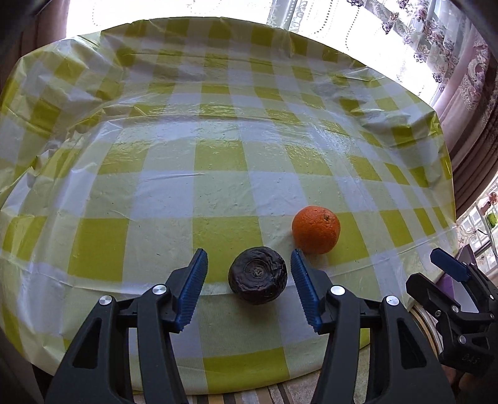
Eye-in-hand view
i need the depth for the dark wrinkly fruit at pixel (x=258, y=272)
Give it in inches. The camera is 4.6 in from the dark wrinkly fruit at pixel (x=258, y=272).
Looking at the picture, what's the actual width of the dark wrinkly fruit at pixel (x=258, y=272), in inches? Approximately 1.5 in.
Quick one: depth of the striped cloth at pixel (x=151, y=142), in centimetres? 20.1 cm.
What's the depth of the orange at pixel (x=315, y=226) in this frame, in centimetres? 13.9 cm, roughly.
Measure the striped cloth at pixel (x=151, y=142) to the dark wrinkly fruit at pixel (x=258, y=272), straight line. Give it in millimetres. It's about 192 mm.
